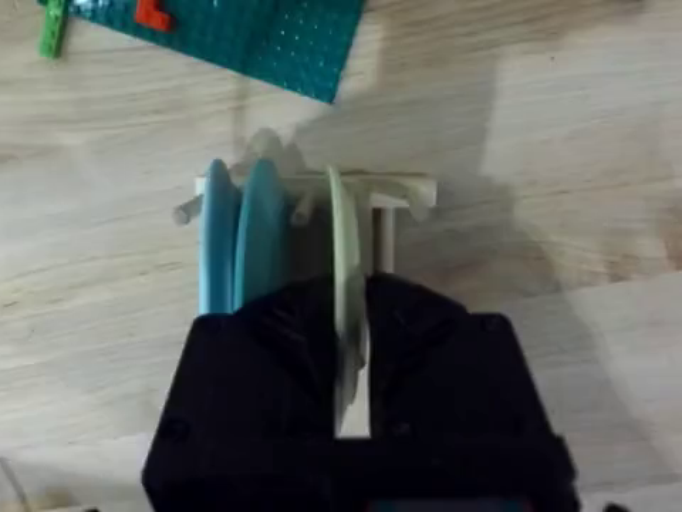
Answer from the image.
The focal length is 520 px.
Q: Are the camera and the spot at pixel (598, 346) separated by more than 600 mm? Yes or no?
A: no
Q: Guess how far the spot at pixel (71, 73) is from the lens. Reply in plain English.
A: In this image, the depth of the spot at pixel (71, 73) is roughly 279 mm.
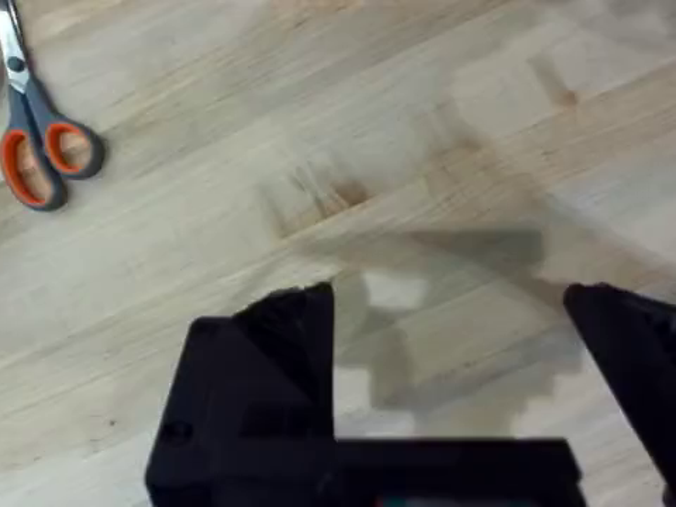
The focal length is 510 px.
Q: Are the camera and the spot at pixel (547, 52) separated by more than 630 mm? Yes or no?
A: no
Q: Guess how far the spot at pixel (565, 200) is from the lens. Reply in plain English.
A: In this image, the depth of the spot at pixel (565, 200) is roughly 368 mm.
